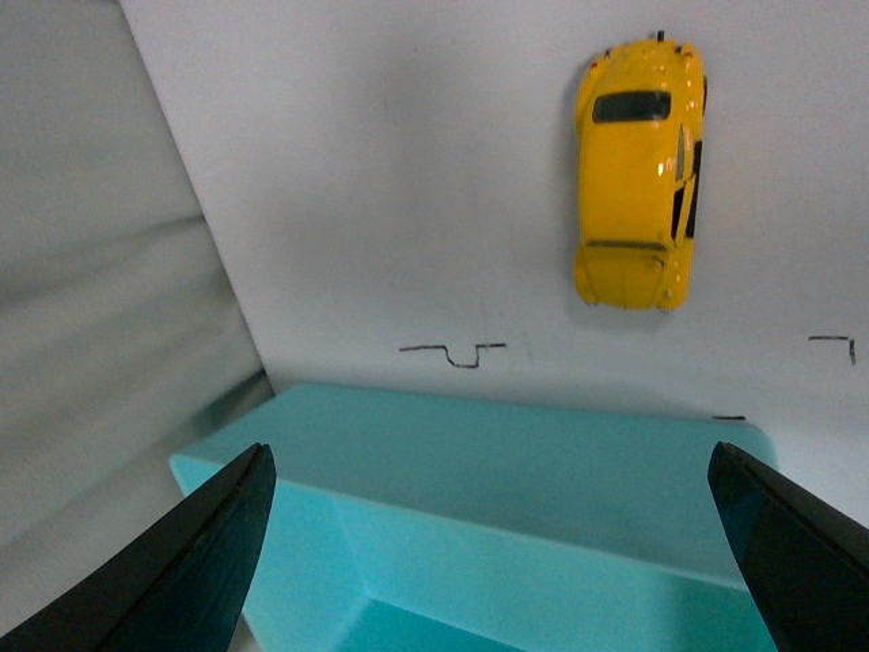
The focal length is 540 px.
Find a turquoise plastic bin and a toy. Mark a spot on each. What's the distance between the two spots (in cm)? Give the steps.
Turquoise plastic bin: pixel (375, 573), depth ≈ 46.3 cm
Toy: pixel (641, 101), depth ≈ 18.5 cm
Gap across the image ≈ 31.0 cm
Depth gap = 46.3 − 18.5 = 27.8 cm
Total distance = √(gap across the image² + depth gap²) = √(31.0² + 27.8²) = 41.6 cm
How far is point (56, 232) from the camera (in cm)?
27.6
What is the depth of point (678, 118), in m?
0.185
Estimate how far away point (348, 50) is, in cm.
26.6
